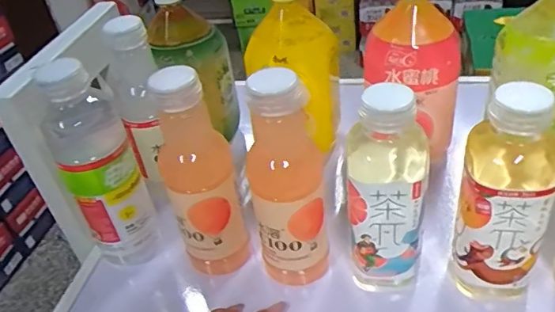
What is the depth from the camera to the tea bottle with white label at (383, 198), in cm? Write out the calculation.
Edges: (387, 82), (387, 289)
Physical size across the view ≈ 17.0 cm
Size in the image = 289 − 82 = 207 px
Focal length ≈ 500 px
Depth = focal length × physical size ÷ size in the image = 500 × 17.0 ÷ 207 = 41.1 cm
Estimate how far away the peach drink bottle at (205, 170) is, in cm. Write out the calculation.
Edges: (174, 65), (218, 274)
Physical size across the view ≈ 18.3 cm
Size in the image = √((218 − 174)² + (274 − 65)²) = 214 px
Depth = focal length × physical size ÷ size in the image = 500 × 18.3 ÷ 214 = 42.8 cm
